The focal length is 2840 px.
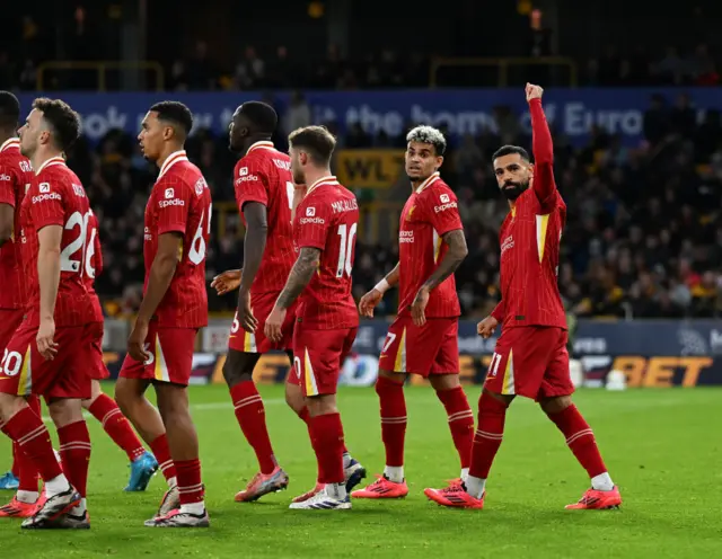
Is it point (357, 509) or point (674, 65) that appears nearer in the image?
point (357, 509)

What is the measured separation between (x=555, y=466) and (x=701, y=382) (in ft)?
69.6

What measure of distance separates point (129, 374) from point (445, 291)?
3.68 m

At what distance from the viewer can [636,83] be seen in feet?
184

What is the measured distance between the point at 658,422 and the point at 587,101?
76.8 ft

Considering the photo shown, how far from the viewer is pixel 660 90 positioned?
54000 millimetres

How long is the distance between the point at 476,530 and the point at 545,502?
2.59 meters

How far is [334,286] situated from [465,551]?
11.3ft

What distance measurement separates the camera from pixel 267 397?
1517 inches

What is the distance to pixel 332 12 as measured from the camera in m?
64.4

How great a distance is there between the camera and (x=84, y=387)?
51.9 feet

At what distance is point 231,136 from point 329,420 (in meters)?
2.58

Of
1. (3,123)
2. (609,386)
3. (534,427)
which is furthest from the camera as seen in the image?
(609,386)

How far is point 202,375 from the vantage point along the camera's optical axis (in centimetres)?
4547

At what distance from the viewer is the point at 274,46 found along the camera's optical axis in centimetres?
6544

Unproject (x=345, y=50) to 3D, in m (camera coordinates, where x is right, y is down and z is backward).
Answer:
(-0.34, -5.19, -64.19)

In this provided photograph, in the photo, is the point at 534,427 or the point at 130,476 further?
the point at 534,427

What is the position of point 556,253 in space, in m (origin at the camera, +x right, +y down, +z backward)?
(1.22, -0.16, -17.64)

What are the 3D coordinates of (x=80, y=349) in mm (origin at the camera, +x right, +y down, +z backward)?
(-1568, 394, -15867)

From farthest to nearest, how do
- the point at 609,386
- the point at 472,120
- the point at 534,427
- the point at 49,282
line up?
the point at 472,120
the point at 609,386
the point at 534,427
the point at 49,282

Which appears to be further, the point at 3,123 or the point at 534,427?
the point at 534,427

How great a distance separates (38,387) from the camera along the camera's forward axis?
15664 mm

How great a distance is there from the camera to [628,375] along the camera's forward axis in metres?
44.2
